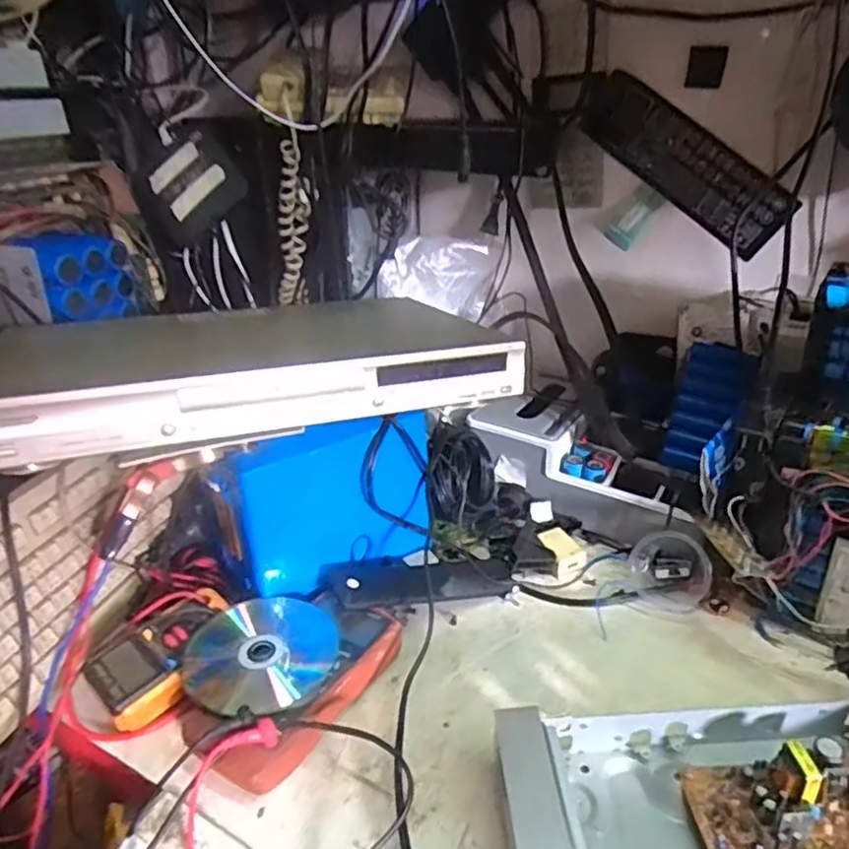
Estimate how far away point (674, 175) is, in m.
0.692
